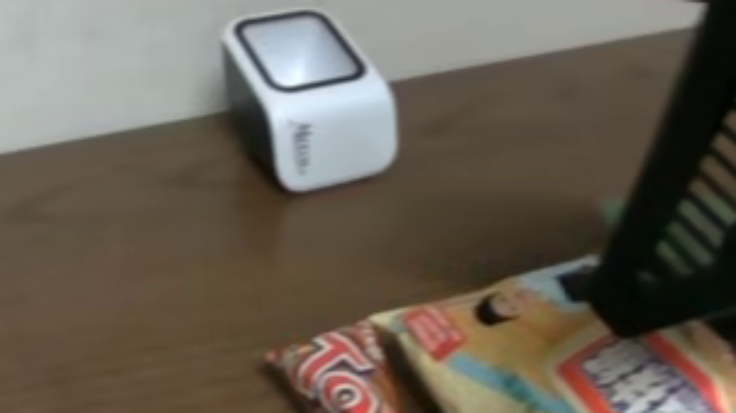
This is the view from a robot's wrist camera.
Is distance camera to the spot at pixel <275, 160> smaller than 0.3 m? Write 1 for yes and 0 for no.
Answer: 0
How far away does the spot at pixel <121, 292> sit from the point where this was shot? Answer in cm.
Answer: Maybe 42.5 cm.
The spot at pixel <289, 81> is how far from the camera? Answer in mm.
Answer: I'd estimate 522 mm.
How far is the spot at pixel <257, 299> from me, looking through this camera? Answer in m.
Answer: Somewhere near 0.424 m.
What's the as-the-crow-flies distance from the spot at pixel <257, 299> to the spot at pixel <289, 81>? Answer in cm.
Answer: About 16.4 cm, straight-line.
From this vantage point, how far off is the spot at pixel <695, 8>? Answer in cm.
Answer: That's 84.2 cm.
